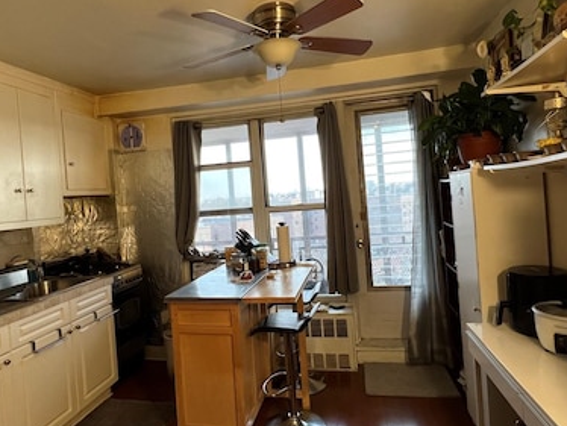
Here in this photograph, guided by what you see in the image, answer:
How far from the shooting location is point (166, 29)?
7.72 feet

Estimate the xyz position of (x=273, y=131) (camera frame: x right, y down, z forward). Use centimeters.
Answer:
(-11, -78, 383)

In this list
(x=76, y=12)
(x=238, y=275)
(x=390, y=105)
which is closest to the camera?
(x=76, y=12)

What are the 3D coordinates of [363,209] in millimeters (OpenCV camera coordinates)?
(705, -34, 3712)

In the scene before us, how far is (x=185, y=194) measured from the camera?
380 cm

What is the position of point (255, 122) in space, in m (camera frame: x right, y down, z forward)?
(-0.28, -0.87, 3.83)

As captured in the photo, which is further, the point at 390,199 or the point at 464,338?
the point at 390,199

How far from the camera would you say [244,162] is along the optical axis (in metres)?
3.89

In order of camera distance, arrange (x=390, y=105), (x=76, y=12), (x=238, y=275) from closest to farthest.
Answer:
1. (x=76, y=12)
2. (x=238, y=275)
3. (x=390, y=105)

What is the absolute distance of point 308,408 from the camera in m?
2.86

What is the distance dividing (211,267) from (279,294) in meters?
1.71

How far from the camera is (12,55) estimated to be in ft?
8.49

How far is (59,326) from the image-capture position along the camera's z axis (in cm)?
262

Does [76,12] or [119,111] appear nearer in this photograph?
[76,12]

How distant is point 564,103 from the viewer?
5.66 ft

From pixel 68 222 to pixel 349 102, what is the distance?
2725mm

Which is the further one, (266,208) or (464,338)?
(266,208)

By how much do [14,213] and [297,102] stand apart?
7.99 feet

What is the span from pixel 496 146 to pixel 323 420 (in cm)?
206

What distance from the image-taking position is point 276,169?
3.86 meters

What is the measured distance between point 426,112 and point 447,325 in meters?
1.73

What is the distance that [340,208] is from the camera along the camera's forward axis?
3575mm

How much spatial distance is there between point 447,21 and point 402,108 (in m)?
1.02
